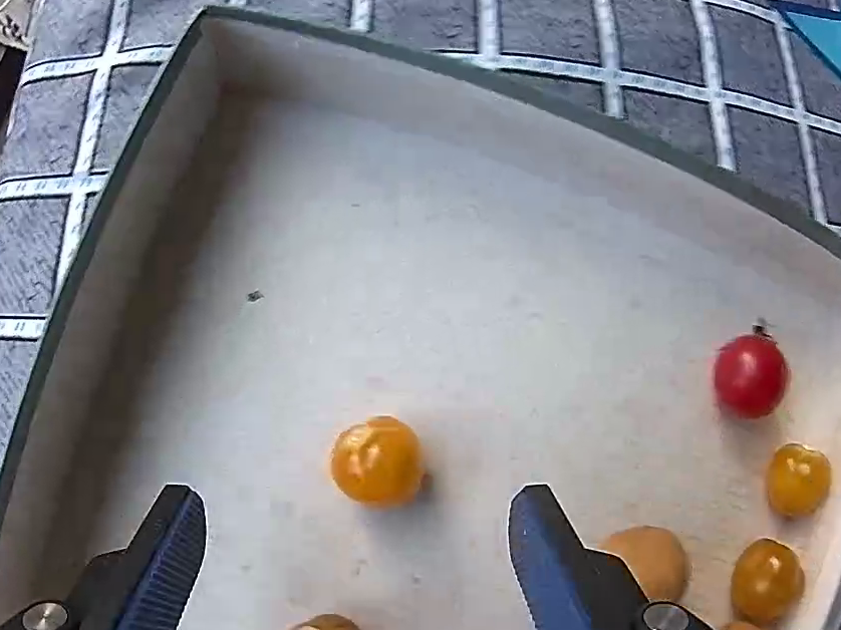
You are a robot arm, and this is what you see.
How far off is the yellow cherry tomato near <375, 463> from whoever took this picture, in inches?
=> Approximately 5 inches
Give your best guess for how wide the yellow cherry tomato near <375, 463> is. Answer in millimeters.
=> Approximately 21 millimeters
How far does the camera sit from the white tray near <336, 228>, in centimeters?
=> Approximately 16 centimeters
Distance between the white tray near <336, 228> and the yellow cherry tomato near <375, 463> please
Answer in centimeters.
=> Approximately 6 centimeters
